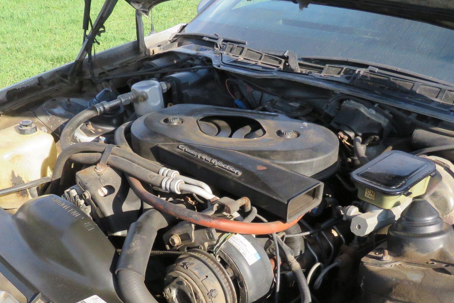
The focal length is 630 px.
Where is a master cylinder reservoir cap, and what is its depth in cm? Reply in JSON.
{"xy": [392, 178], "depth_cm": 102.2}
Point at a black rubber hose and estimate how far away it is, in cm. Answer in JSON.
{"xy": [146, 300], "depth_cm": 106.2}
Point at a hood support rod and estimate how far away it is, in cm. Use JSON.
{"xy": [93, 27], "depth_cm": 168.5}
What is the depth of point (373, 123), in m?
1.344
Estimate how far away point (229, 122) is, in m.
1.373
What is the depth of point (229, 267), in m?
1.094
